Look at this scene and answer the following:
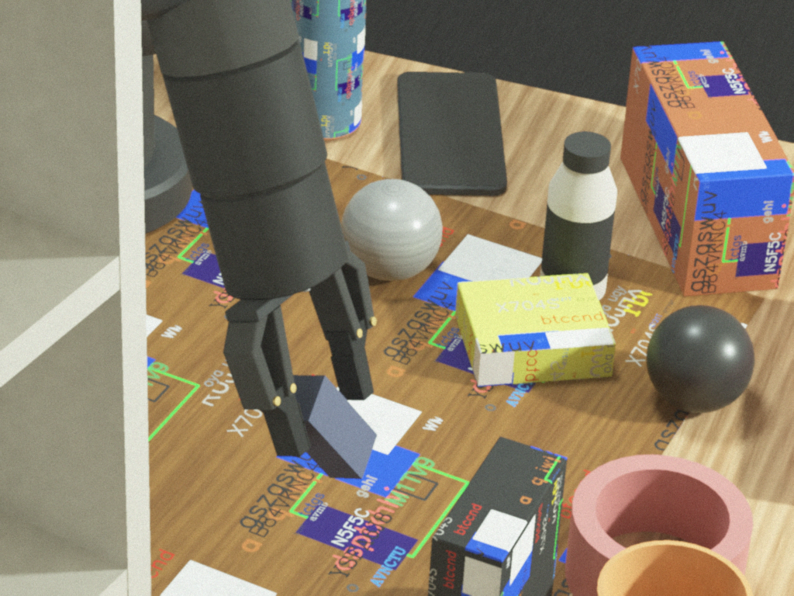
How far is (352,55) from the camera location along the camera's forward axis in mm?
1776

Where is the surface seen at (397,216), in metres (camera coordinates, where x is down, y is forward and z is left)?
(-0.053, 1.640, 0.000)

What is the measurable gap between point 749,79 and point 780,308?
143.0cm

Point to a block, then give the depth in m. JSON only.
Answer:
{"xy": [333, 428], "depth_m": 1.318}

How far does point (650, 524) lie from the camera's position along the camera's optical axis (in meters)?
1.49

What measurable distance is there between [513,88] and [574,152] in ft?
0.92

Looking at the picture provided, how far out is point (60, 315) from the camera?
1.04m

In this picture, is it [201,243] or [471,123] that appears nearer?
[201,243]

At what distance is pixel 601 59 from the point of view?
309.4 centimetres

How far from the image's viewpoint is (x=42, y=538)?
3.881ft

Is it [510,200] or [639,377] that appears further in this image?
[510,200]

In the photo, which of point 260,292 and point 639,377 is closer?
point 260,292

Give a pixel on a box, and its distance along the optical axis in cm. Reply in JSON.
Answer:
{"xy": [706, 168], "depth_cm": 164.0}

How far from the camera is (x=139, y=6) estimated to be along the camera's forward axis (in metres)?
1.01

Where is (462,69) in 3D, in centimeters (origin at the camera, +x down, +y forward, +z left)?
(-27.4, 306.1, -7.9)

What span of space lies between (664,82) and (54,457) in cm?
69.3

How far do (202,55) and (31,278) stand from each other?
0.714 feet

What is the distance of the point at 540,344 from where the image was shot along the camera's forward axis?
5.220 ft

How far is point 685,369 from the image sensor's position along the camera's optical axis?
1546 mm
